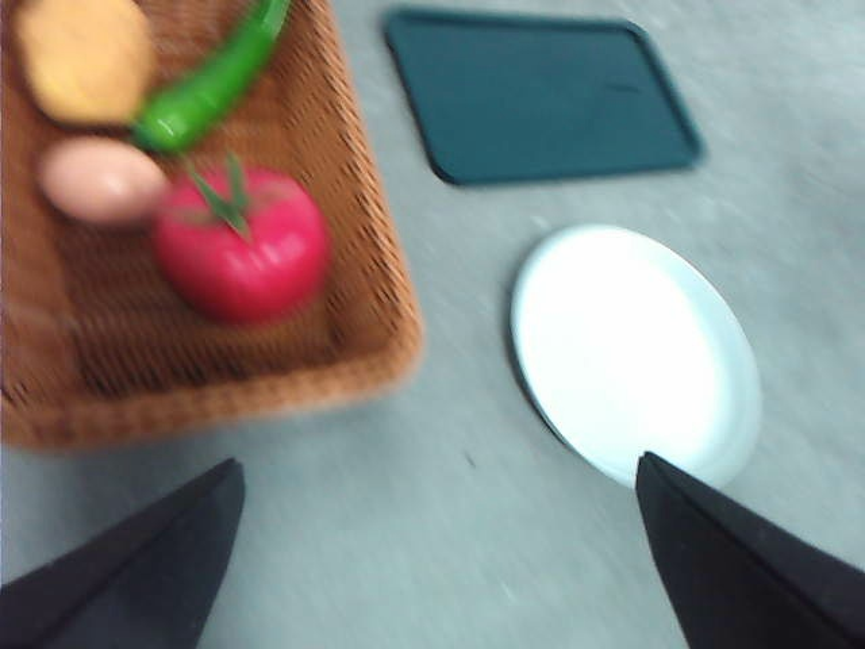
To tow the tomato at x=241, y=246 over to the orange-yellow rounded fruit at x=84, y=57, which way should the robot drag it, right or left?
Answer: Left.
A bar sliding in from the right side of the image would reach which one last, the tomato at x=241, y=246 or the orange-yellow rounded fruit at x=84, y=57?
Answer: The orange-yellow rounded fruit.
Sorting by position in the frame with the highest in the image listed first, which of the tomato at x=241, y=246 or the curved glossy green pepper at x=210, y=84 comes first?
Answer: The curved glossy green pepper.
